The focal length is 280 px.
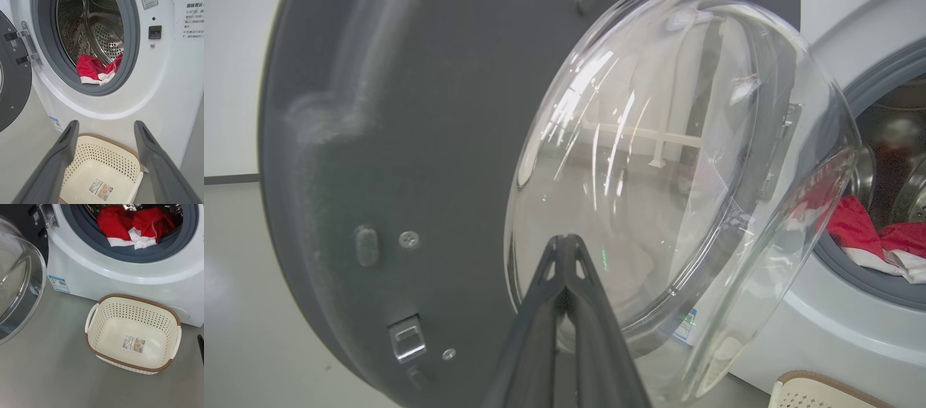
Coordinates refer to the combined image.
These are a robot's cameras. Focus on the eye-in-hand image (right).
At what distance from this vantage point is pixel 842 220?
1.356ft

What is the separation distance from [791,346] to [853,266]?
173 mm

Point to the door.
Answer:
[401, 141]

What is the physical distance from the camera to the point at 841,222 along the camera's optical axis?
0.413m

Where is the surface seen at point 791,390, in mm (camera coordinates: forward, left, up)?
(455, -398, -341)

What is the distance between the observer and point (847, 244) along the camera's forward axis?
40.5 centimetres

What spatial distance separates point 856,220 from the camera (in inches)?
16.25

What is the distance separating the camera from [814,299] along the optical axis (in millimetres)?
418

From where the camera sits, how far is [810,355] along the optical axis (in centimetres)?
43.3

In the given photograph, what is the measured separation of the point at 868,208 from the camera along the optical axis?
1.377 feet

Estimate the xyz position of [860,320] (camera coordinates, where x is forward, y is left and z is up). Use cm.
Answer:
(38.3, -44.4, -18.6)

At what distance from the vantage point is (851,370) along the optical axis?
400mm

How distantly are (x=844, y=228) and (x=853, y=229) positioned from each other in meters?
0.015

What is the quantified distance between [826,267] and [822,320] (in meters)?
0.090
